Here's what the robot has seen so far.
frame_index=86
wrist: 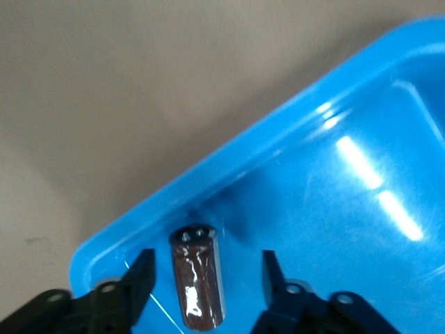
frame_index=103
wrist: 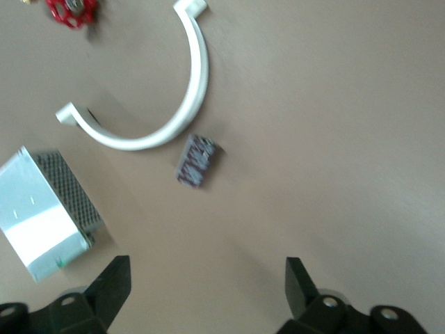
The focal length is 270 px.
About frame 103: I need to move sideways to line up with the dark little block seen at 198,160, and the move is 15 millimeters left.
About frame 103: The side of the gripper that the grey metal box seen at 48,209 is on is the left.
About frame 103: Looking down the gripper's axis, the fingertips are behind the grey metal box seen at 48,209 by 134 millimeters.
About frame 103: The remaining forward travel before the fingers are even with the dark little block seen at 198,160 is 103 millimeters.
